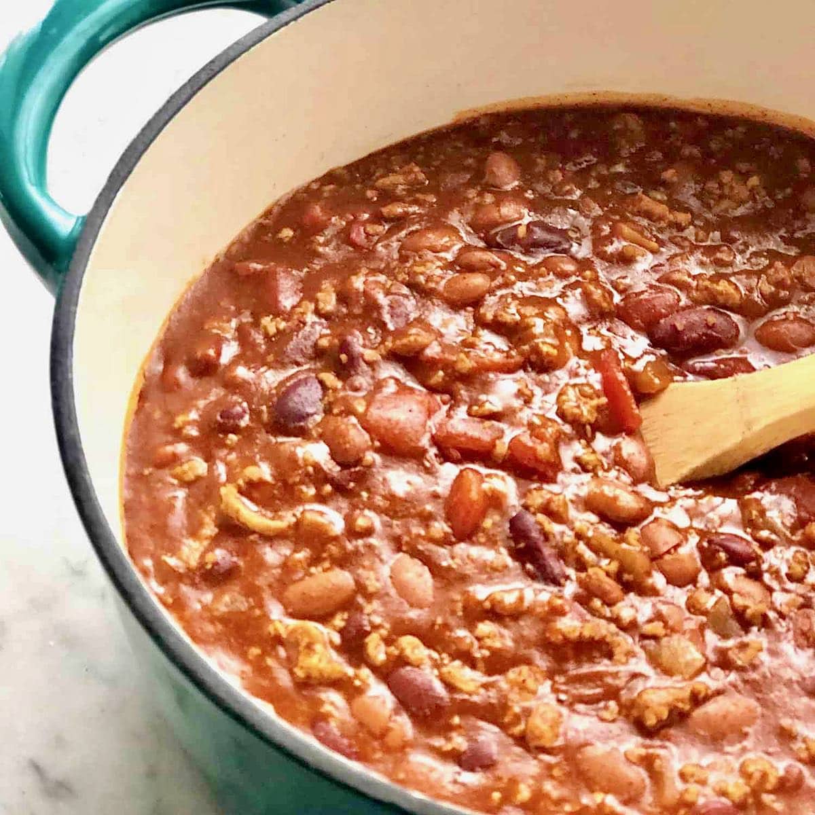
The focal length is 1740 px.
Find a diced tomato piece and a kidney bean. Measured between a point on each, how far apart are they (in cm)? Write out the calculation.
Diced tomato piece: at (619, 392), depth: about 32.7 cm
Kidney bean: at (695, 331), depth: about 33.5 cm
Gap in the image plane: about 2.0 cm
Depth gap = 33.5 - 32.7 = 0.8 cm
Total distance = sqrt(gap in the image plane^2 + depth gap^2) = sqrt(2.0^2 + 0.8^2) = 2.2 cm
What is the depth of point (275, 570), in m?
0.308
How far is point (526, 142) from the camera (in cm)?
36.8
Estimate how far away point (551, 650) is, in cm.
30.2
